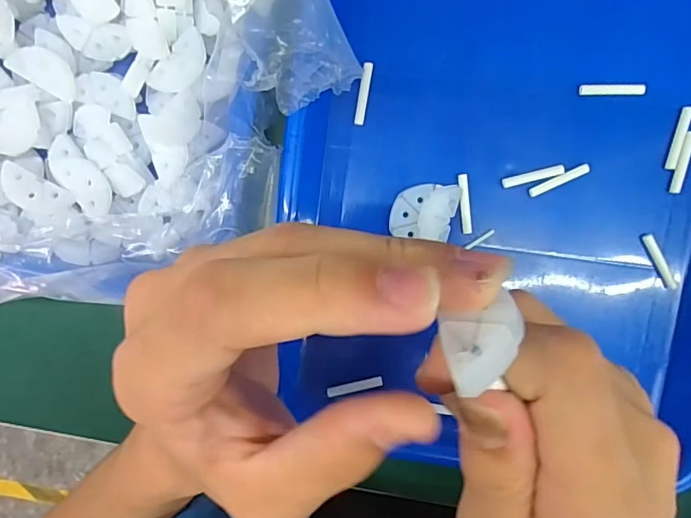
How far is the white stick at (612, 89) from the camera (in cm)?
26.6
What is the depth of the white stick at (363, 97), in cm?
27.3
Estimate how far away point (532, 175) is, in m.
0.270
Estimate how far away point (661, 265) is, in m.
0.272
